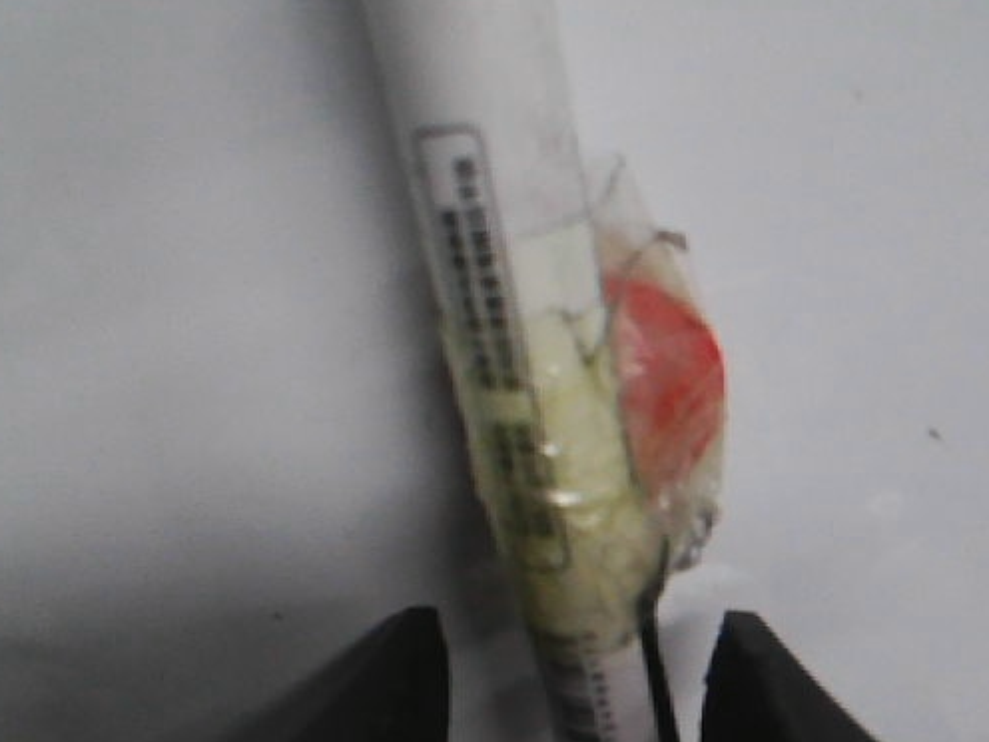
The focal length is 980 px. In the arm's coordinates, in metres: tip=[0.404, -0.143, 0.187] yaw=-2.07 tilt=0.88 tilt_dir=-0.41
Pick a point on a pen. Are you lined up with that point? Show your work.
Pen: pixel (489, 202)
Where the gripper would land if it went straight down: (575, 680)
Error right in the picture ~ -0.005 m
Error up in the picture ~ 0.028 m
Picture right, in the arm's axes = (cos(yaw), sin(yaw)) = (cos(-2.07), sin(-2.07)) = (-0.479, -0.878)
Picture up, in the arm's axes = (-sin(yaw), cos(yaw)) = (0.878, -0.479)
Move = error right * picture right + error up * picture up = -0.005 * (-0.479, -0.878) + 0.028 * (0.878, -0.479) = (0.027, -0.009) m
Goal = tip + move = (0.404, -0.143) + (0.027, -0.009) = (0.431, -0.152) m
Distance to move = sqrt(0.027**2 + (-0.009)**2) = 0.028 m
Lined up (within 0.02 m)? 0.028 >= 0.02, so no
